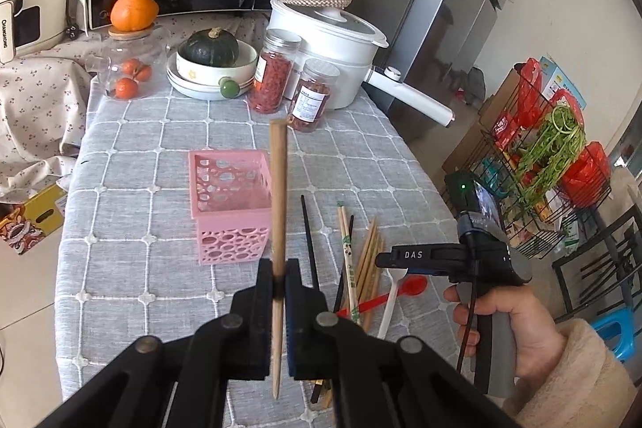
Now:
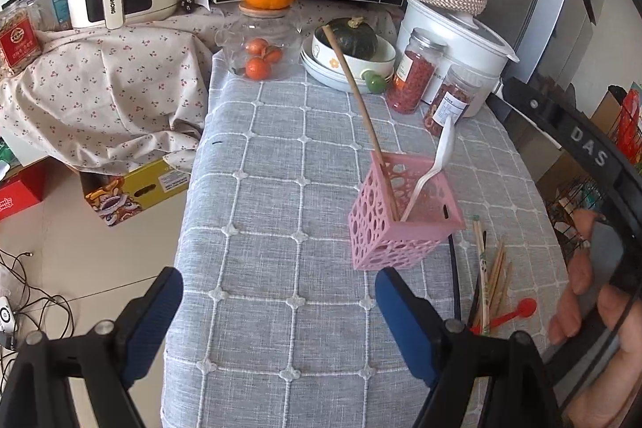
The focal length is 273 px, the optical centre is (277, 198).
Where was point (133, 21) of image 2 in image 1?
[24, 52]
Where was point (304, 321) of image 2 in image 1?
[156, 316]
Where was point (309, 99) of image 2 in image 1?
[169, 112]
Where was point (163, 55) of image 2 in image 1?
[47, 83]
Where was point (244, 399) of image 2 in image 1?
hidden
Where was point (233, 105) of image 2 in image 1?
[101, 125]
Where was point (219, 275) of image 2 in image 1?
[83, 280]
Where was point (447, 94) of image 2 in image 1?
[303, 88]
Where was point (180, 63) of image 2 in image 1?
[63, 90]
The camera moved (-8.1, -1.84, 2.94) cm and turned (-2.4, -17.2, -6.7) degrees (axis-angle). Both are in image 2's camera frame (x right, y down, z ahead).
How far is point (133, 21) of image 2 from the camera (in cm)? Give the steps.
In image 1: (24, 52)
Lens distortion: too large to triangulate
Estimated depth ≈ 36.9 cm
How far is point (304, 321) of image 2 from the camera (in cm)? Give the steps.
In image 1: (156, 316)
Lens distortion: too large to triangulate
Estimated depth ≈ 23.0 cm
